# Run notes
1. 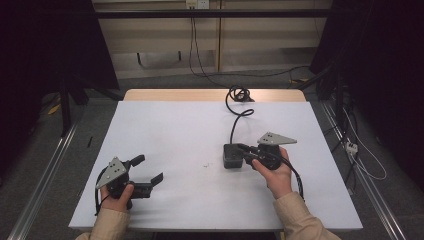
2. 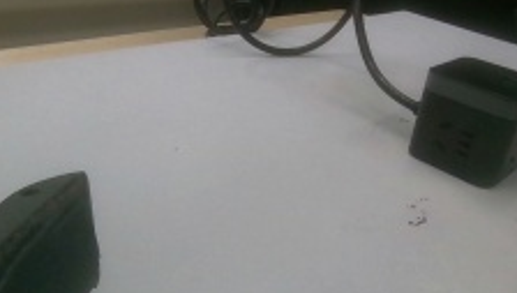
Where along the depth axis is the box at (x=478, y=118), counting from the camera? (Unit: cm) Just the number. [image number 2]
27.7
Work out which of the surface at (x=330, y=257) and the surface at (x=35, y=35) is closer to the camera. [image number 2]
surface at (x=330, y=257)
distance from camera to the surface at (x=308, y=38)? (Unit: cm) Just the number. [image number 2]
54.3
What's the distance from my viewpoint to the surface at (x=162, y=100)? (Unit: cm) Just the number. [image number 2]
35.8
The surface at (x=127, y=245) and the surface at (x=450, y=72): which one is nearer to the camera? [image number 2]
surface at (x=127, y=245)
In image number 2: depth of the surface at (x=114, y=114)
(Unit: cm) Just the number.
33.2
